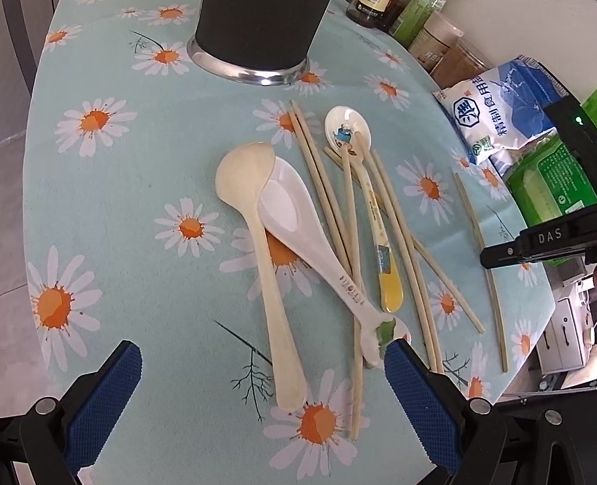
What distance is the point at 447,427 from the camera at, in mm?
63mm

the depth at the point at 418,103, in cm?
31.5cm

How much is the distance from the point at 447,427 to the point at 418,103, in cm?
34.7cm

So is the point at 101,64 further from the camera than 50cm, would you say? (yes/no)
no

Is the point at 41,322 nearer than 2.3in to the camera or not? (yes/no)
no

